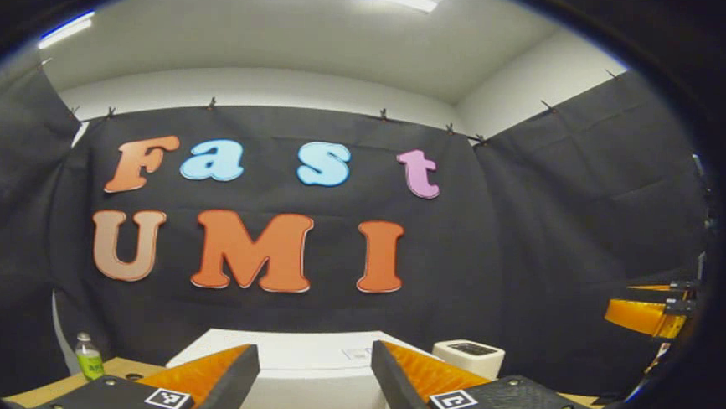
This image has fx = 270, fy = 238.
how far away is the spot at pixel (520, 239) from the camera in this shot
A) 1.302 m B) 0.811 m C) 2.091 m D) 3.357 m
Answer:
B
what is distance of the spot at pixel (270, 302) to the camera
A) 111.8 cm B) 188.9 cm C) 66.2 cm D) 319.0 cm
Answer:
C
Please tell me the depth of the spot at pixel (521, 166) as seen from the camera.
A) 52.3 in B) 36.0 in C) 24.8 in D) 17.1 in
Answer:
B
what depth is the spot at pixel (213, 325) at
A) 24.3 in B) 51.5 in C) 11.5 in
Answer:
A
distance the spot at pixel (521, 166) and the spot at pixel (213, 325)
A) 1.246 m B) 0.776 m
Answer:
A
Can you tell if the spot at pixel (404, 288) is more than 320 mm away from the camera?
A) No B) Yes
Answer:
B
